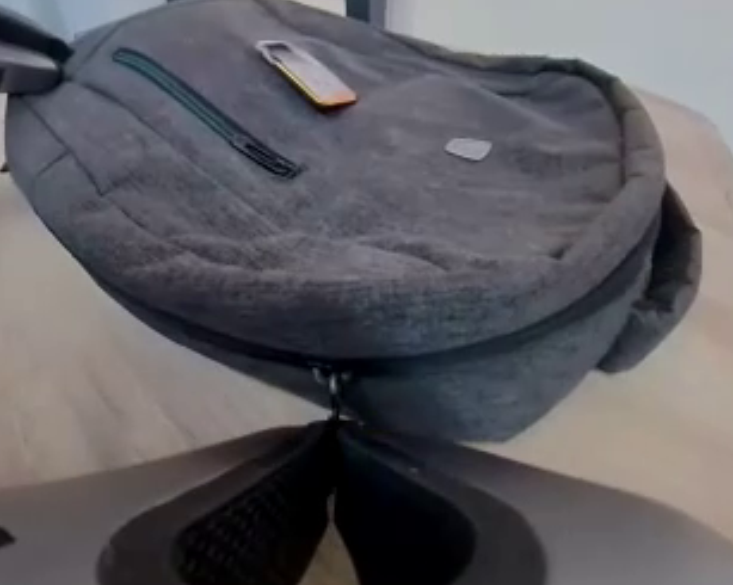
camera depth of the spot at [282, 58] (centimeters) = 19.1
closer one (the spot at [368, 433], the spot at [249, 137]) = spot at [368, 433]
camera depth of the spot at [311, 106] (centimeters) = 18.5
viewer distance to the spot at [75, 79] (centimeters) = 17.5
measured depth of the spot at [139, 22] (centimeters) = 18.8
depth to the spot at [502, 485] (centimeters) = 7.2
